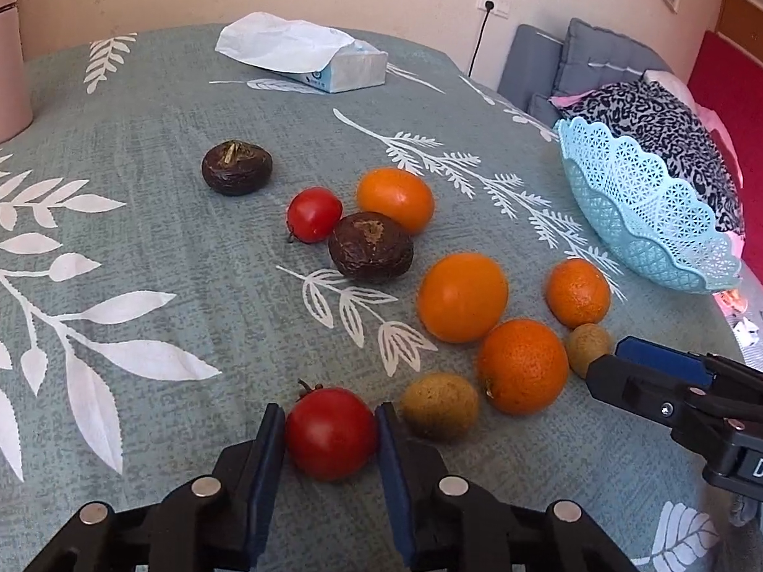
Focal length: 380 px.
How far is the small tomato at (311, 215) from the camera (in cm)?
18.4
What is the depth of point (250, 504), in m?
0.074
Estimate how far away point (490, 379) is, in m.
0.135
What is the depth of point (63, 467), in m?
0.100
